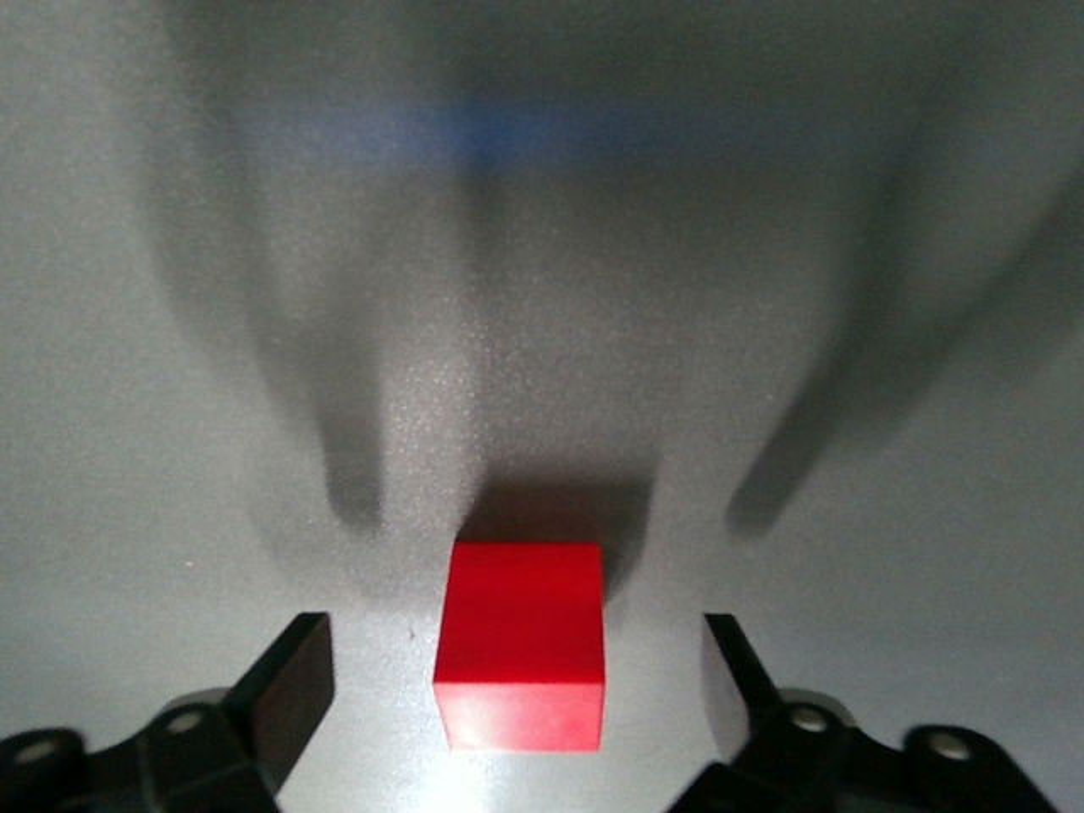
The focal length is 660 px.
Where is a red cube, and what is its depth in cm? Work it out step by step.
Location: (524, 644)
Opposite edges: (518, 750), (521, 542)
Size in pixels = sqrt((521 - 518)^2 + (750 - 542)^2) = 208 px
Real size ≈ 4.5 cm
Depth = focal length * real size / size in pixels = 660 * 4.5 / 208 = 14.3 cm
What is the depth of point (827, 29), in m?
0.081
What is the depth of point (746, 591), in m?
0.165
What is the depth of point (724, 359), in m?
0.116
